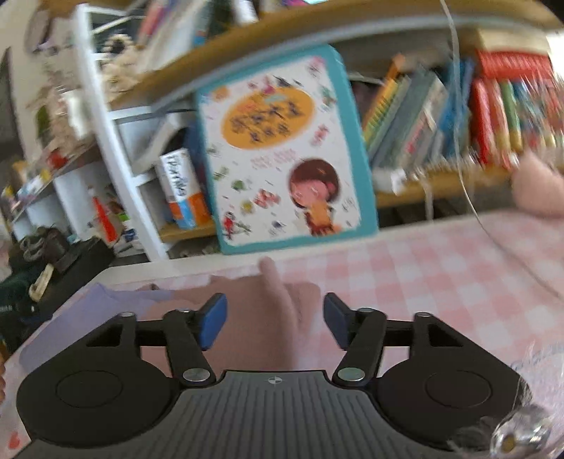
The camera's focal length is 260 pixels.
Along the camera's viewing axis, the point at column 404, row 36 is 14 inches out.
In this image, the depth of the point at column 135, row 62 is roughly 14 inches.
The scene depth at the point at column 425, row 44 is 14 inches.
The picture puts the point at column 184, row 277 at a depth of 15 inches.
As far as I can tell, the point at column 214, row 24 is 14 inches from the camera.
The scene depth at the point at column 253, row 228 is 16 inches.
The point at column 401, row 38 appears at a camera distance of 14 inches.
